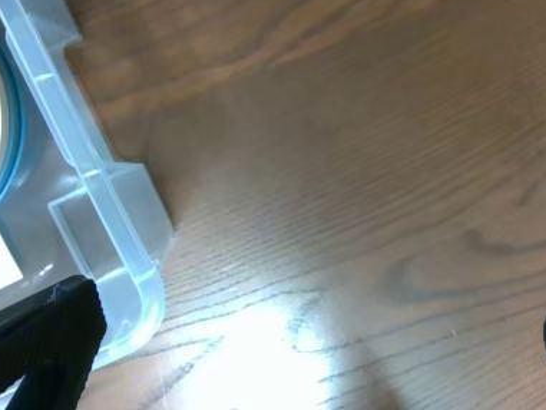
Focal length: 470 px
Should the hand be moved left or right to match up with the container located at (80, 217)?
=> left
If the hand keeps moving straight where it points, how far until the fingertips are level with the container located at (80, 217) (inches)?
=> 8.6
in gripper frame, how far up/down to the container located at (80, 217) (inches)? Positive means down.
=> 4.6
